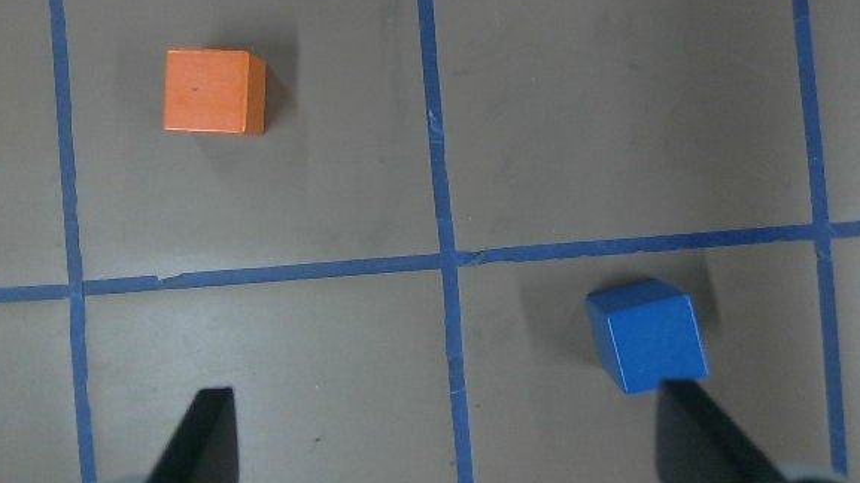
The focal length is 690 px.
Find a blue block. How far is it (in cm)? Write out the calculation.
Pixel: (644, 321)
Endpoints: (598, 347), (697, 323)
Apparent span = √((697 - 598)² + (347 - 323)²) = 102 px
True span ≈ 5.9 cm
Depth = focal length × true span / apparent span = 690 × 5.9 / 102 = 39.9 cm
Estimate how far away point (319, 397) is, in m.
0.45
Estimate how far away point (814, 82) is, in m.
0.44
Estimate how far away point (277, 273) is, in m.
0.45
